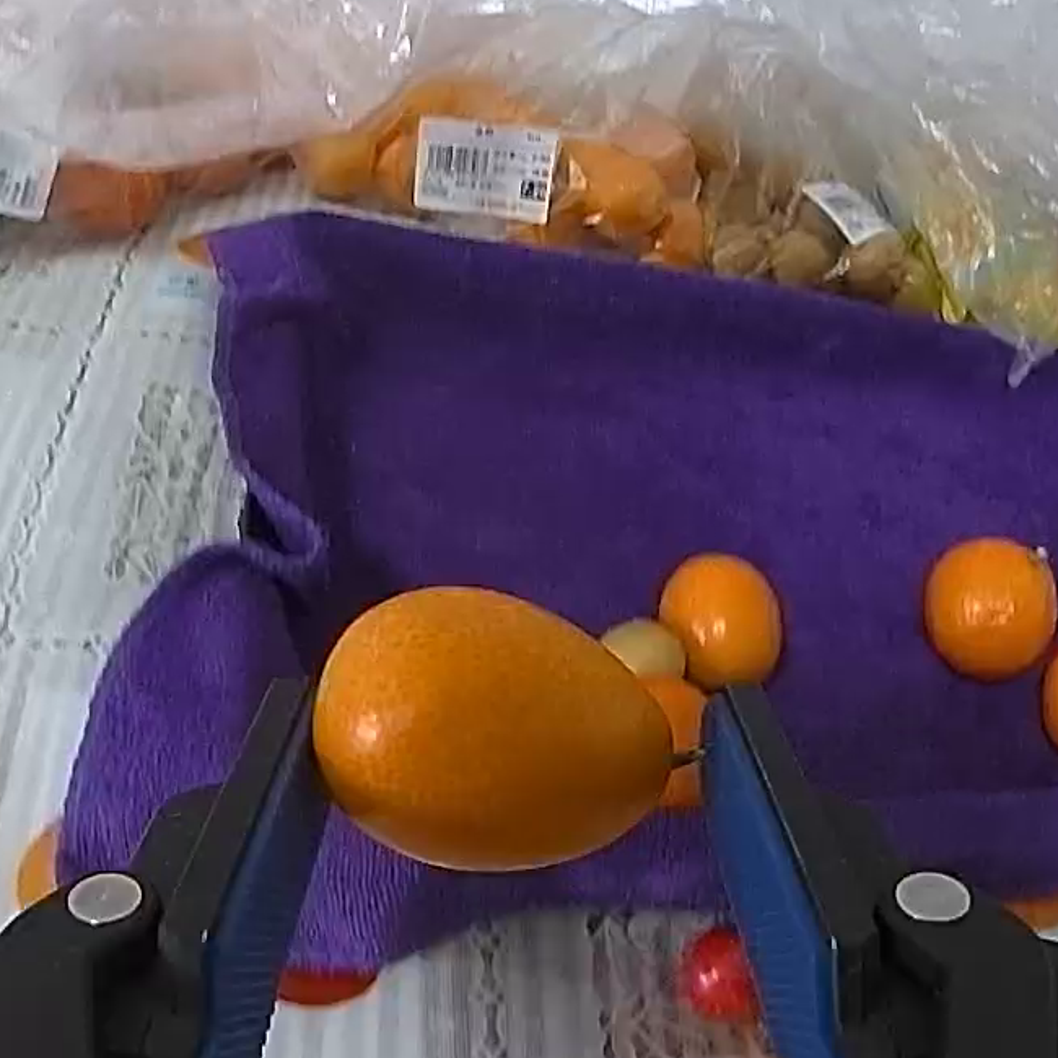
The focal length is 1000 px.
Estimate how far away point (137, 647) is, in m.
0.197
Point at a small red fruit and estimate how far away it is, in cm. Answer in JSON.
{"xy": [718, 974], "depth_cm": 19.0}
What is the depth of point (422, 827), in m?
0.100
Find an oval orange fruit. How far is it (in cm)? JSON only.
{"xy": [492, 723], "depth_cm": 10.0}
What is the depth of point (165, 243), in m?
0.353
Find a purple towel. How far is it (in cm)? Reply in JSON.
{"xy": [697, 430], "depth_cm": 33.8}
